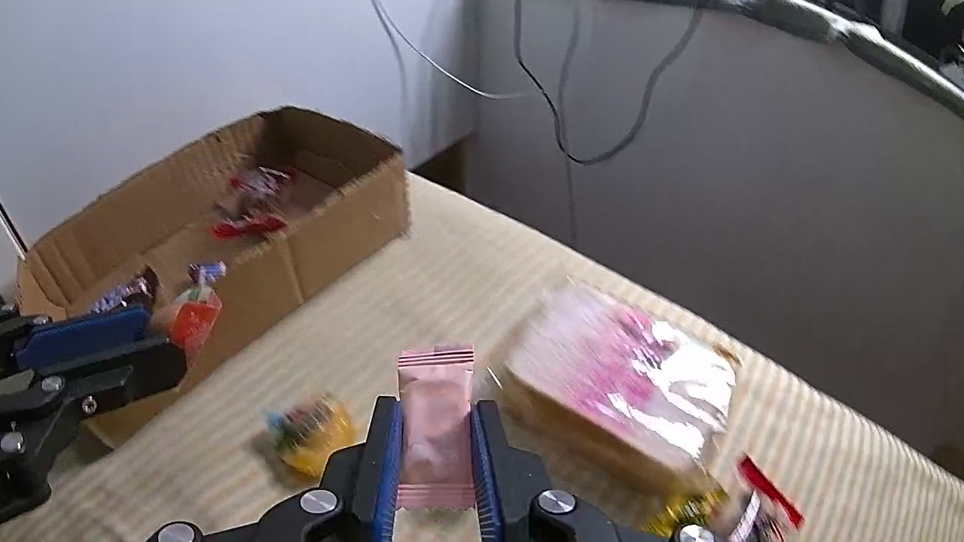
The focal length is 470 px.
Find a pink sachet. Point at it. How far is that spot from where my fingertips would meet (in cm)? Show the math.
Where the fingertips would meet: pixel (433, 423), depth ≈ 12.9 cm
Pink sachet: pixel (433, 379), depth ≈ 12.8 cm
Forward = object depth - fingertip depth = 12.8 - 12.9 = -0.1 cm
Right of the fingertips ≈ 0.0 cm
Down from the fingertips ≈ -1.3 cm
Straight-line distance = sqrt(forward^2 + right^2 + down^2) = sqrt((-0.1)^2 + 0.0^2 + (-1.3)^2) = 1.3 cm
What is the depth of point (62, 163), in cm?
27.6
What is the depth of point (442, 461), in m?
0.12
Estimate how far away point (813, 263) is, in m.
0.43
